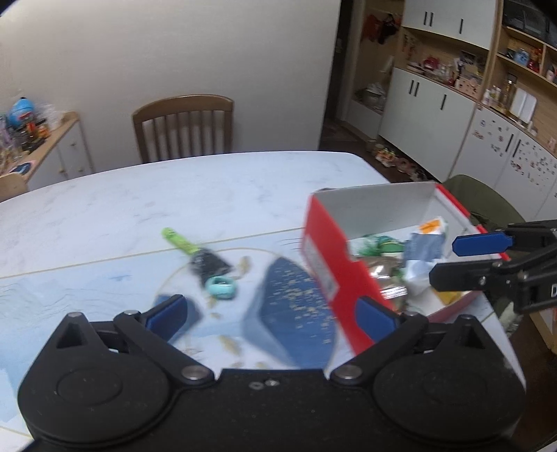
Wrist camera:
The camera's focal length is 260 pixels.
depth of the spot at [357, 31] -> Approximately 217.2 cm
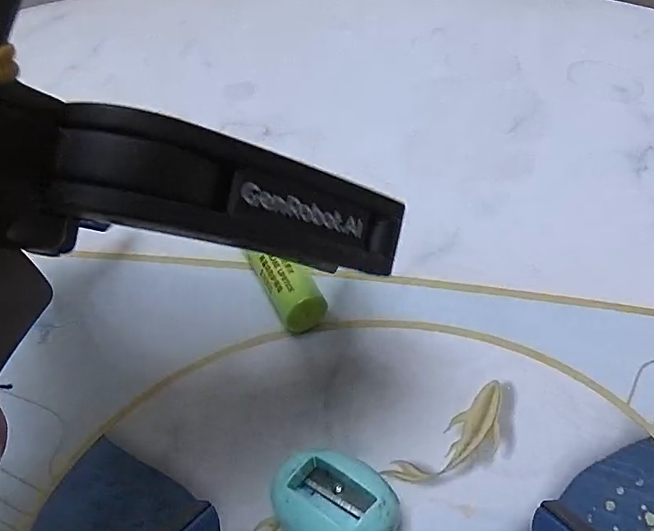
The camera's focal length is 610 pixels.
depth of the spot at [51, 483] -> Approximately 19.6 cm
